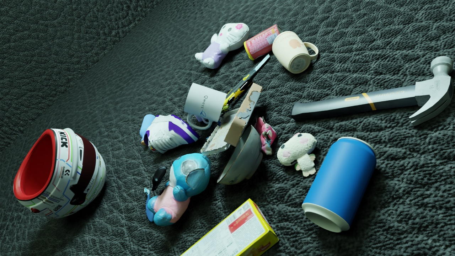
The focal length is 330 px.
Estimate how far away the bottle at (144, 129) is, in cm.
113.9
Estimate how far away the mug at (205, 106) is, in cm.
90.0
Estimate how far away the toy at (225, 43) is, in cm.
119.5
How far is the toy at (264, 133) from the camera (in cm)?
76.1
